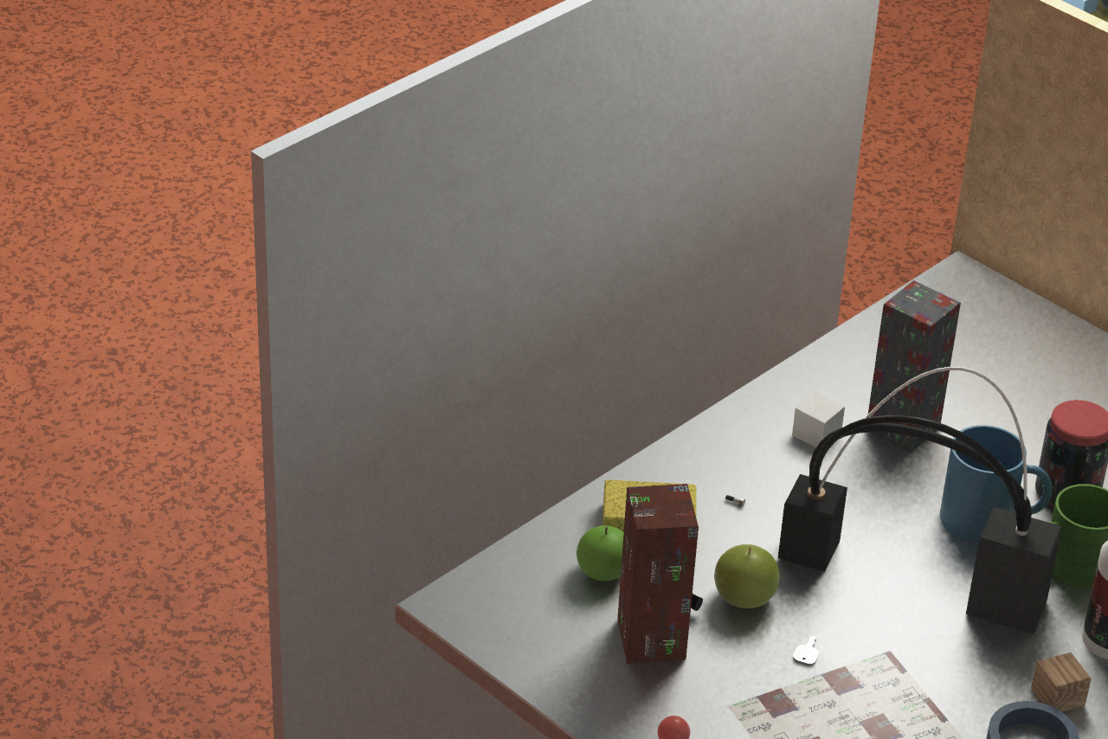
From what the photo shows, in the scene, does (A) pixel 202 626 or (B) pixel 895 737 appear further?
(A) pixel 202 626

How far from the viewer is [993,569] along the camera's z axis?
2.99 meters

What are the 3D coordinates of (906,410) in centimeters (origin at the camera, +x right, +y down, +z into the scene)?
(43.0, 5.0, 324.1)

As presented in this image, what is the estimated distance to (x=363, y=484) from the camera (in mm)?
3216

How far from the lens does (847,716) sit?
2.91 meters

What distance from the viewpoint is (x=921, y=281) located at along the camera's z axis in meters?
3.56

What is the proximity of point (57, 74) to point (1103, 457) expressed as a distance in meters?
2.74

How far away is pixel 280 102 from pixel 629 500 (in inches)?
97.66

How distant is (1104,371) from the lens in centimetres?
341.5

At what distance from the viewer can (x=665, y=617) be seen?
2.93 meters

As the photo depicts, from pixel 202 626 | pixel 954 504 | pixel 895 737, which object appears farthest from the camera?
pixel 202 626

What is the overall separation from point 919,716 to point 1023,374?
0.65m

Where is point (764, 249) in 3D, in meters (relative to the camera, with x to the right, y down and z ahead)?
(0.289, -0.164, 3.638)

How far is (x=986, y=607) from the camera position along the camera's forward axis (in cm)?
302.7

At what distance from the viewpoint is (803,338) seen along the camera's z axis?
3.83 m

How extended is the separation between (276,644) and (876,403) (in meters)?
0.79

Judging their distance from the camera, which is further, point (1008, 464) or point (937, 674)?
point (1008, 464)

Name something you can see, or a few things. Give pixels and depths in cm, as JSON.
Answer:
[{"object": "key", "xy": [807, 653], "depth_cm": 298.2}, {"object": "jar", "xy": [1074, 446], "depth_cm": 313.3}]
